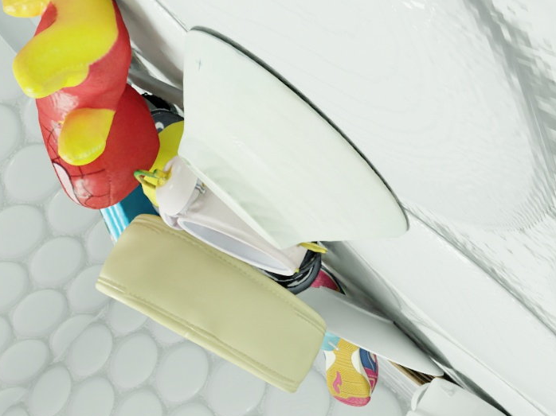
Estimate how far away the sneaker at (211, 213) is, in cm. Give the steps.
Edges: (153, 117), (338, 285)
Real size parallel to the image plane ≈ 24.7 cm
Size in pixels = √((338 - 153)² + (285 - 117)²) = 250 px
Focal length ≈ 730 px
Depth = focal length · real size / size in pixels = 730 · 24.7 / 250 = 72.1 cm
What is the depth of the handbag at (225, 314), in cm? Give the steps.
Edges: (114, 244), (318, 354)
Real size parallel to the image plane ≈ 22.7 cm
Size in pixels = √((318 - 114)² + (354 - 244)²) = 232 px
Depth = focal length · real size / size in pixels = 730 · 22.7 / 232 = 71.4 cm
